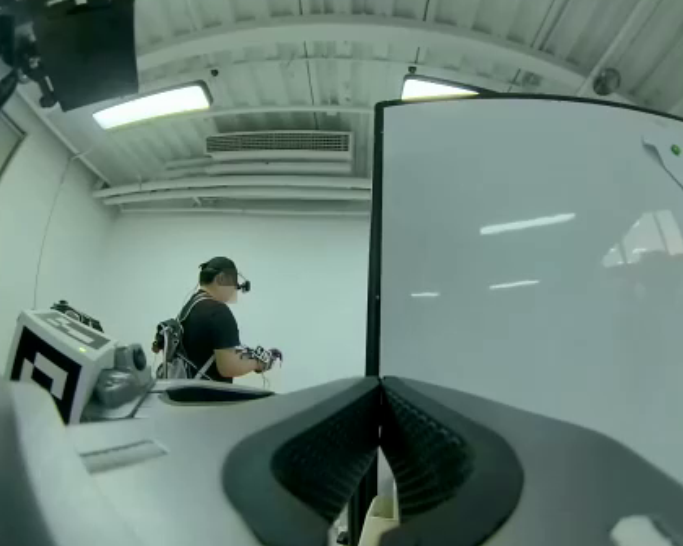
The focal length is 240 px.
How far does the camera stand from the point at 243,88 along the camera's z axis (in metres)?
1.532

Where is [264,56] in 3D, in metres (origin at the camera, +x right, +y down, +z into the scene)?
(-0.569, -1.416, 1.283)

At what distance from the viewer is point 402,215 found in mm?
389

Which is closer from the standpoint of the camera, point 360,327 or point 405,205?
point 405,205

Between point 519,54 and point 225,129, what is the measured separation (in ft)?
7.489

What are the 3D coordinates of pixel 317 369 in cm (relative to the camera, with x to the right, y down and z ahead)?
(-22.9, 88.7, 220.8)

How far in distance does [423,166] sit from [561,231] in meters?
0.267

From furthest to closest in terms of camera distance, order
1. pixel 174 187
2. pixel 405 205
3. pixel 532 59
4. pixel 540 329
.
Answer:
pixel 174 187
pixel 532 59
pixel 405 205
pixel 540 329

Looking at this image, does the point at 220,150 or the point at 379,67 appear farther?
the point at 220,150

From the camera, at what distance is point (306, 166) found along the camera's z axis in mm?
2000

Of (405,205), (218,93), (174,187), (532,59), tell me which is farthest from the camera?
(174,187)

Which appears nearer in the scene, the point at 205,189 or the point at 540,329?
the point at 540,329

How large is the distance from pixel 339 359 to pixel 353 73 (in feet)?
7.502

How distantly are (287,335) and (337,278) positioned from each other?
0.717 meters

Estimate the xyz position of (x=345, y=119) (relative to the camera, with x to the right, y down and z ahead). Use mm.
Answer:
(1, -1213, 1743)

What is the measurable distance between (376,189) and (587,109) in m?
0.547

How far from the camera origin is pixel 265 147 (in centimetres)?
188.0

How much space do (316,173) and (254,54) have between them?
1045mm

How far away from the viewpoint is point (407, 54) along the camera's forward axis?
1.155m

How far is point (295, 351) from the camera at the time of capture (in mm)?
2261

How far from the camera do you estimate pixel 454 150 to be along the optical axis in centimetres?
39.7

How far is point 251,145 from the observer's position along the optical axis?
188.0cm

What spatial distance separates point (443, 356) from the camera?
12.27 inches
